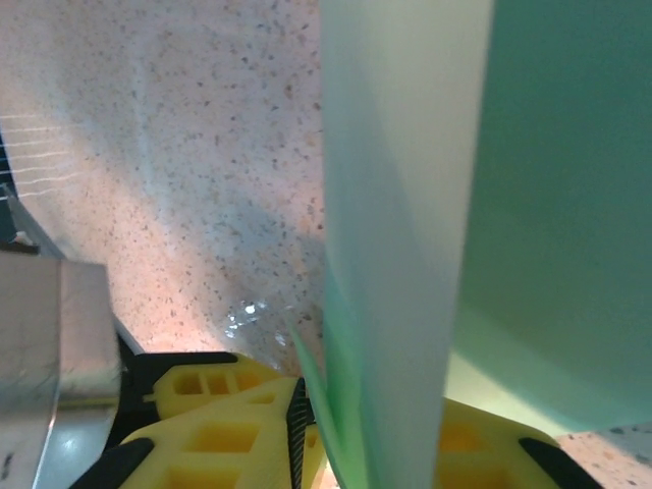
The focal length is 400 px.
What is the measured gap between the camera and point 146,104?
19.0cm

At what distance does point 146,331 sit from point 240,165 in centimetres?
19.5

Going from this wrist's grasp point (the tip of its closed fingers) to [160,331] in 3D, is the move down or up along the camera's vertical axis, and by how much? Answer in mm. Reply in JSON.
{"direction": "down", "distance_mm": 22}

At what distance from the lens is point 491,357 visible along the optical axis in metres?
0.097

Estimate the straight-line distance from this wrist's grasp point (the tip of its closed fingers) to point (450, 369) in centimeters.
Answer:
3.5

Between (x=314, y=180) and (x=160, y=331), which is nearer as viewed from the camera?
(x=314, y=180)

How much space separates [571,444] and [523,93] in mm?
79

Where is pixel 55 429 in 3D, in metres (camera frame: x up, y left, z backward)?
(-0.028, 0.043, -0.062)

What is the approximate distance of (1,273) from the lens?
0.247ft

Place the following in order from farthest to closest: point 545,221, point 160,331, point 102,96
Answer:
point 160,331
point 102,96
point 545,221

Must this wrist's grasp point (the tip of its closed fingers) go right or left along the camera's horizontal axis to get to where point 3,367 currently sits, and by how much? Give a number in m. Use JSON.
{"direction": "left", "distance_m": 0.050}

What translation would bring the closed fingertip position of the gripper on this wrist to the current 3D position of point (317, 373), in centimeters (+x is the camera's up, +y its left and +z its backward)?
(-1.3, 0.5, -5.8)

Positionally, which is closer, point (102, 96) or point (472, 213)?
point (472, 213)

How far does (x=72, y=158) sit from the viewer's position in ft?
0.975

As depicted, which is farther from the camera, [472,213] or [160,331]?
[160,331]

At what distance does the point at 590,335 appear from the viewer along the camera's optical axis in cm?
8.1

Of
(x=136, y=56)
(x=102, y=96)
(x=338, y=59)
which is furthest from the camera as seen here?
(x=102, y=96)

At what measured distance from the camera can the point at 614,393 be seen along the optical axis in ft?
0.268

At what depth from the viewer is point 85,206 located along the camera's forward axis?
0.311 metres

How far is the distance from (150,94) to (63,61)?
119 mm

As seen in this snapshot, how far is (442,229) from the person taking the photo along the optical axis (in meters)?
0.097

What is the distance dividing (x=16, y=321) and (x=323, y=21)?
3.85 inches

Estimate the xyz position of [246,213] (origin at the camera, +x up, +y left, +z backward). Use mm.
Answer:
(14, 32, -157)

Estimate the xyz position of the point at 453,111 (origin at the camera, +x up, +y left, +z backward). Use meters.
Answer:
(0.030, -0.028, -0.087)

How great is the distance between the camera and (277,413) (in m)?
0.071

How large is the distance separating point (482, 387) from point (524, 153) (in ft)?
0.193
